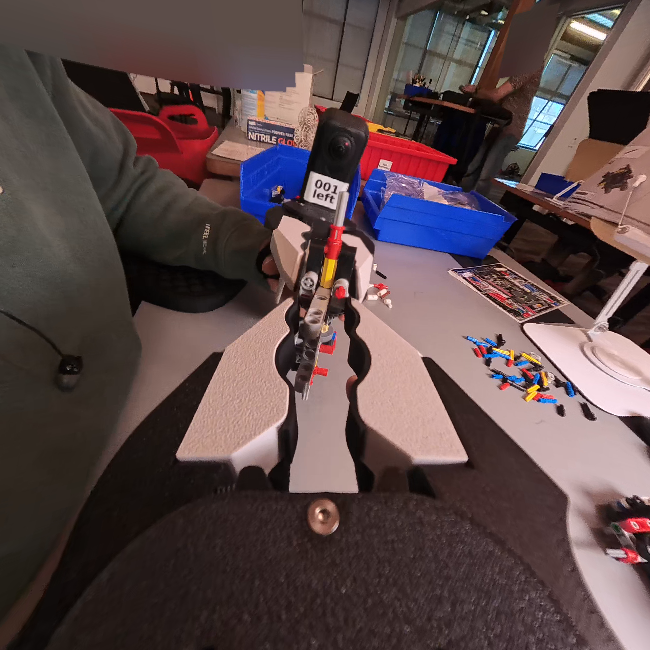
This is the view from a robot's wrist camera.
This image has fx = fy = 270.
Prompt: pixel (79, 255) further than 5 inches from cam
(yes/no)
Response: Yes.

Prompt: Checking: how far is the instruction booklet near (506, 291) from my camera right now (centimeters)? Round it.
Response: ~54 centimeters.

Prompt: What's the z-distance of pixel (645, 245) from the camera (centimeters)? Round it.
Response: ~34 centimeters.

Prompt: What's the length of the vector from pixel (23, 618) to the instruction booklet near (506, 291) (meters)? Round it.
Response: ~0.68 meters.

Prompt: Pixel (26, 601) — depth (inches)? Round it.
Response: ~6 inches.

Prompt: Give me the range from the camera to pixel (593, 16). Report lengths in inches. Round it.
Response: ~151 inches.

